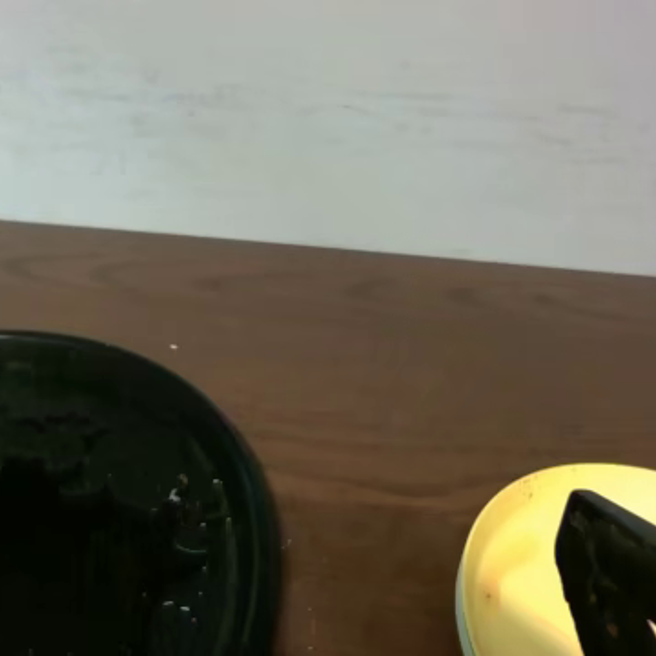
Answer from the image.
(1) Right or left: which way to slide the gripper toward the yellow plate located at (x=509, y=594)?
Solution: right
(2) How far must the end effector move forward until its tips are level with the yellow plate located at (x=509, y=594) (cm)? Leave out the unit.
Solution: 11.9
